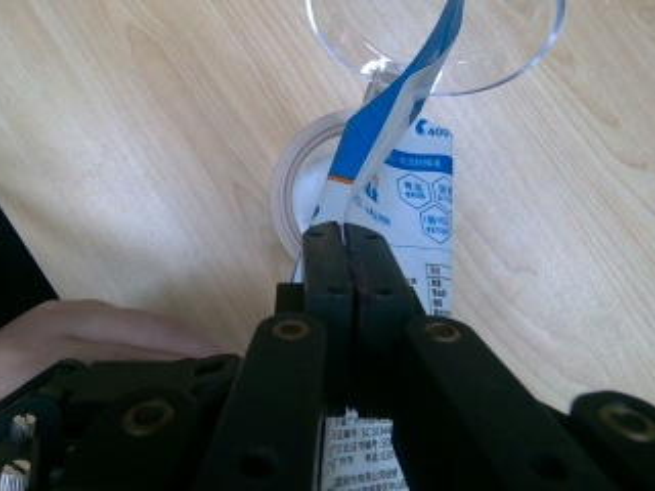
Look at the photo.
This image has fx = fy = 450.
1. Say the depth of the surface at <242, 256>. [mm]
I'd say 285 millimetres.
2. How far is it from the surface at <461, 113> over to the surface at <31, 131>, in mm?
Somewhere around 281 millimetres.
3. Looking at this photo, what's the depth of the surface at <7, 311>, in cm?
It's 31 centimetres away.
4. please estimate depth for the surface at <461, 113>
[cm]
29 centimetres from the camera.
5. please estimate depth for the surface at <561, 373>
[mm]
I'd say 291 millimetres.
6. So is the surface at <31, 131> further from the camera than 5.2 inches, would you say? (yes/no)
yes
